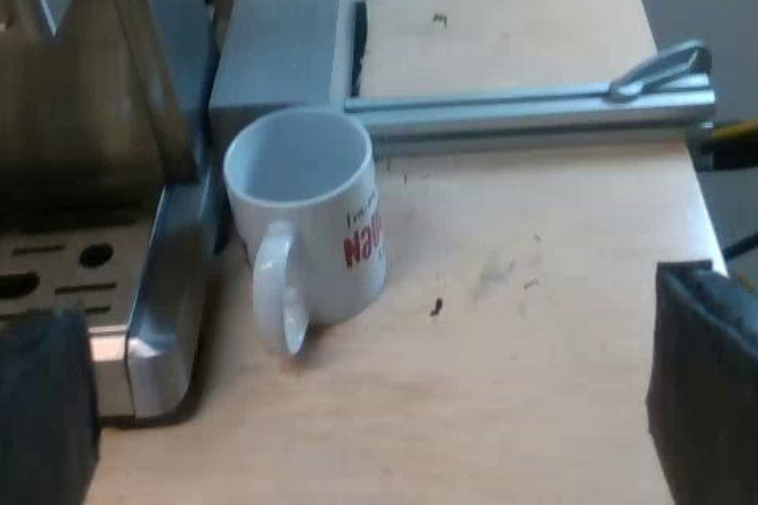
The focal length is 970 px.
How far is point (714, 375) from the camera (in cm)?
9.4
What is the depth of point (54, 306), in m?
0.516
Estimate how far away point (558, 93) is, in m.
0.649
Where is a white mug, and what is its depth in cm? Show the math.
Location: (298, 169)
Edge pixels: (286, 109), (333, 322)
Span in the image = sqrt((333 - 286)**2 + (322 - 109)**2) = 218 px
Physical span ~ 12.5 cm
Depth = focal length * physical span / span in the image = 970 * 12.5 / 218 = 55.6 cm
